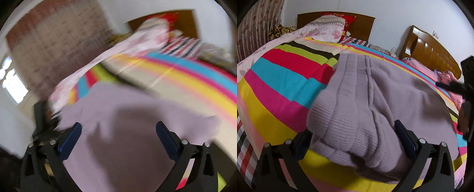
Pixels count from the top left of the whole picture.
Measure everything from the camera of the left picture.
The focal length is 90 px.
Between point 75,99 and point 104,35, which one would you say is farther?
point 104,35

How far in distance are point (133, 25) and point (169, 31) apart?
1000 millimetres

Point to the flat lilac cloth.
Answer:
(133, 118)

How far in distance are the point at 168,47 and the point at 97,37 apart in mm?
1697

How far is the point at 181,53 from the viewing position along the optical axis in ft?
2.152

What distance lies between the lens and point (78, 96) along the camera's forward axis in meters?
0.418

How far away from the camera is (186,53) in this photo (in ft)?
2.038

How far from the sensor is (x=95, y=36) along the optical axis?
1755 mm

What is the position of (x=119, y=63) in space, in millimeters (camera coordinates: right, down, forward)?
(1, -188, 471)

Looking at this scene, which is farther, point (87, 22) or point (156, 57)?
point (87, 22)

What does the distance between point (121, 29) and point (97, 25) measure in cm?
61.3

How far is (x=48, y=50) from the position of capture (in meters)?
1.321

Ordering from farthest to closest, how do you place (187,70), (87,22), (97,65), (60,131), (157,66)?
(87,22) > (97,65) > (157,66) > (187,70) > (60,131)

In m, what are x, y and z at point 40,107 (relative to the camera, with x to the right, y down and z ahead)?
(-0.234, 0.029, 0.200)

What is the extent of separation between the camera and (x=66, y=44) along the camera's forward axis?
58.57 inches

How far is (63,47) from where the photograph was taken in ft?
4.876

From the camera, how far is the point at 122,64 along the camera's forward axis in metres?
0.442

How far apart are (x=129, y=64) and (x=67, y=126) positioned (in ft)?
1.187
